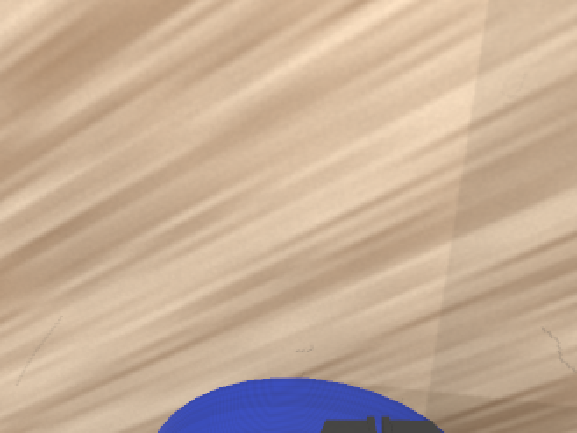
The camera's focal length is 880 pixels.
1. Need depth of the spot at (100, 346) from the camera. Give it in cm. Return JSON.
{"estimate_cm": 15.7}
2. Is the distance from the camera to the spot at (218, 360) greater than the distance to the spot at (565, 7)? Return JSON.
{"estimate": true}
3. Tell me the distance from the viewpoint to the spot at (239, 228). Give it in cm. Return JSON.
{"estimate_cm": 13.8}
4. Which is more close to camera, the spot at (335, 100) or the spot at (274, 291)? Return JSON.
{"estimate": "spot at (335, 100)"}
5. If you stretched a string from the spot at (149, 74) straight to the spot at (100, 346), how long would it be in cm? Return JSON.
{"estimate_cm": 5.6}
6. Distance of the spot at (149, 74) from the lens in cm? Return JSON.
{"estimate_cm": 12.4}
